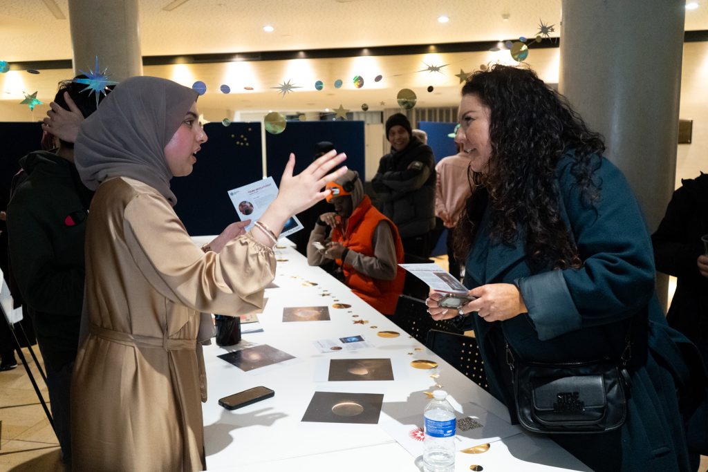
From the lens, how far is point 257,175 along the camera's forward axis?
5.93 metres

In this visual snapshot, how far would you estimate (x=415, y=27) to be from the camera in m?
8.31

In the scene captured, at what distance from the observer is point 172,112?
1.45 metres

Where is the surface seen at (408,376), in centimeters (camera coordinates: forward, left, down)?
(188, -19, 49)

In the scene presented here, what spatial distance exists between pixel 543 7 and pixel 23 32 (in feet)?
24.1

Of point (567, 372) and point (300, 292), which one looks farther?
point (300, 292)

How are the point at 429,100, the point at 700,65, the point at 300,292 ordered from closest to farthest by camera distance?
the point at 300,292
the point at 700,65
the point at 429,100

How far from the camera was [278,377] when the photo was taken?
1906 millimetres

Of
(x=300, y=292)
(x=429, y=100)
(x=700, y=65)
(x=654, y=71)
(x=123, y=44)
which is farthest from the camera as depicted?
(x=429, y=100)

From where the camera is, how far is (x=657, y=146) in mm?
2754

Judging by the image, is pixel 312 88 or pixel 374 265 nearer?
pixel 374 265

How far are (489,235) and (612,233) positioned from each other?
31cm

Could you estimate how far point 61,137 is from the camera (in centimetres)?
205

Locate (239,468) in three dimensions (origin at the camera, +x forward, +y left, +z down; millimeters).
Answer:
(1327, 280, 571)

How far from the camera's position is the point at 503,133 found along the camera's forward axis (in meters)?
1.50

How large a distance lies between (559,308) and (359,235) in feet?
7.39

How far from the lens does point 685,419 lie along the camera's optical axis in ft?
5.23

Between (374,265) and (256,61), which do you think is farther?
(256,61)

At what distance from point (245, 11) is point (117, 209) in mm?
6562

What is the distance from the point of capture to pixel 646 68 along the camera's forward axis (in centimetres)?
268

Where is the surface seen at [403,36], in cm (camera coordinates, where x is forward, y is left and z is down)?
(900, -82, -331)

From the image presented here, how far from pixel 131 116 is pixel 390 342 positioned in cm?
135

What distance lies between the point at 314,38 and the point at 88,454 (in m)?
8.47
